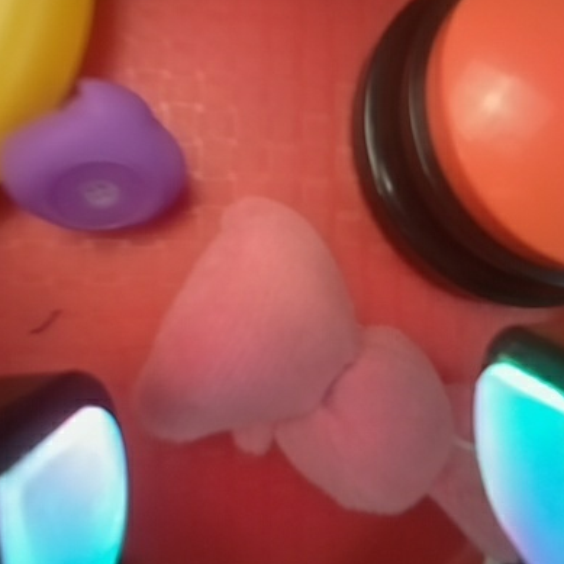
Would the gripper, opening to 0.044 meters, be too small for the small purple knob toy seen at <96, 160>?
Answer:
no
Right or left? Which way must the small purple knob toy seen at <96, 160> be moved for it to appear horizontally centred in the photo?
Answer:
right
